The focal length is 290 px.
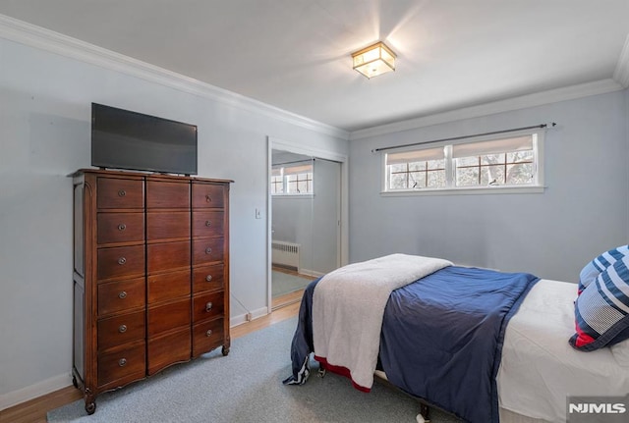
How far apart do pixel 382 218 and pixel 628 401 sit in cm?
320

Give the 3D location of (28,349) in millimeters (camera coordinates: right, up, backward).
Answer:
(-1948, -945, -1974)

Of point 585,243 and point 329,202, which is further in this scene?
point 329,202

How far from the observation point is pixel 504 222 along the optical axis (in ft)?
10.8

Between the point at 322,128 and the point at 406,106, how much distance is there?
1.24 meters

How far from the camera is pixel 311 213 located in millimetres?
4598

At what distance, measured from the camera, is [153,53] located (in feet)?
7.45

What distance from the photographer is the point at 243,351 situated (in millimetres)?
2592

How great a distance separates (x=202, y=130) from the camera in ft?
9.53

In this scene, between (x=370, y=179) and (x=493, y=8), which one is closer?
(x=493, y=8)

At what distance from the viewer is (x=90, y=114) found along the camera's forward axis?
7.26 ft

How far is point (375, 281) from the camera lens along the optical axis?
6.56 feet

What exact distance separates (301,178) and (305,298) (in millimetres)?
2569

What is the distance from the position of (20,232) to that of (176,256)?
98 centimetres

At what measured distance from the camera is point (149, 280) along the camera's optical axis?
81.9 inches

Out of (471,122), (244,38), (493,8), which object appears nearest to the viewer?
(493,8)

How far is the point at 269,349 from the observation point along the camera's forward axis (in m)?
2.62

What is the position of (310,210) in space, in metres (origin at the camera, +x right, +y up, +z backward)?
(-0.07, 0.02, -4.59)

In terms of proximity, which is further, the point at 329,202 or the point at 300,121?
the point at 329,202

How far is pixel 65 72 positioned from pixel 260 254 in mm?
2353

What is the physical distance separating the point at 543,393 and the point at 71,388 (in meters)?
2.95

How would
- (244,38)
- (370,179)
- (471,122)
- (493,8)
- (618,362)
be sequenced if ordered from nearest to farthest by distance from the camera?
(618,362)
(493,8)
(244,38)
(471,122)
(370,179)

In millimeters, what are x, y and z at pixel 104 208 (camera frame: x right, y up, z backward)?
(-1364, 19, -1881)
